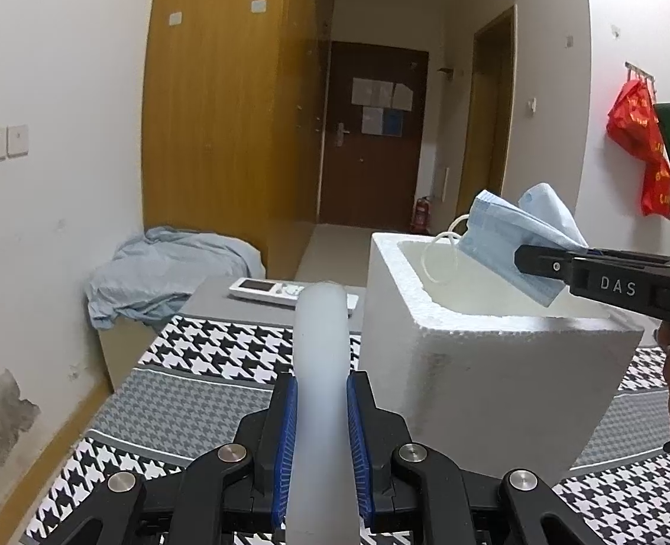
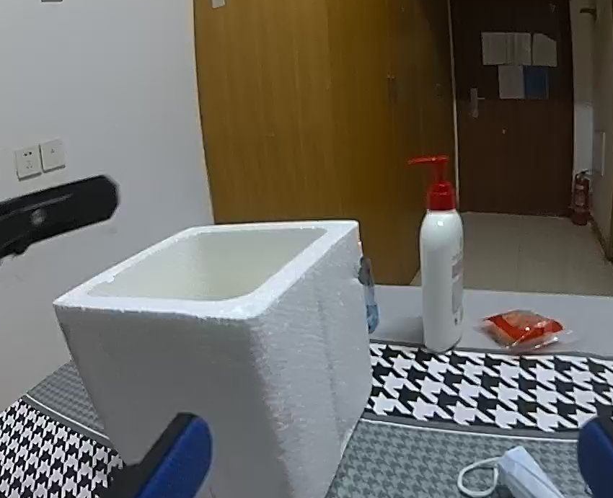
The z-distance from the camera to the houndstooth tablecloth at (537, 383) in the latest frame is 35.6 cm.
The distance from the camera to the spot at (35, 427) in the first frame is 77.7 cm.
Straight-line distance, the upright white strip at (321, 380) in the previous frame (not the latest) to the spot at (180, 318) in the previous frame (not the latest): 40.7 cm.
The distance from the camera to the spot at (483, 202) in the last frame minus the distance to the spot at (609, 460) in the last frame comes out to 367.7 cm.
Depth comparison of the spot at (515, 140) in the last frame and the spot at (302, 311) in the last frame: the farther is the spot at (515, 140) in the last frame.
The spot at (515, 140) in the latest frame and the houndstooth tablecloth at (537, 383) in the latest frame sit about 363.0 cm from each other.
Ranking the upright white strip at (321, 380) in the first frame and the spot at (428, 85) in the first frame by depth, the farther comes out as the spot at (428, 85) in the first frame.
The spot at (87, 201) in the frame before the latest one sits 104.6 cm from the camera.
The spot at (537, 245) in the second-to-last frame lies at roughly 21.2 cm from the camera.
